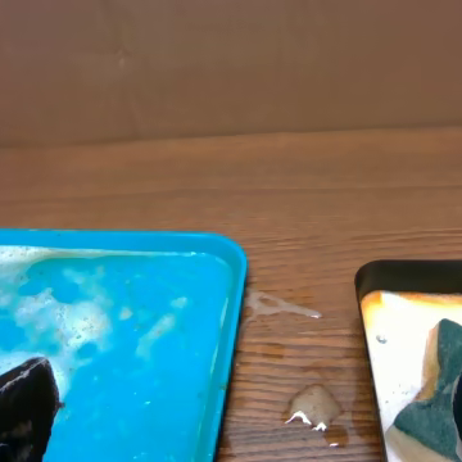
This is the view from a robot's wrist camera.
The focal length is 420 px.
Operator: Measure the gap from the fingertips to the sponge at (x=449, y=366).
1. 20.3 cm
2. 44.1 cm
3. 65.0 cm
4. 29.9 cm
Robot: 1
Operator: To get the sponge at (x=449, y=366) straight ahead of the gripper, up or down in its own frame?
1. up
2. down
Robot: 2
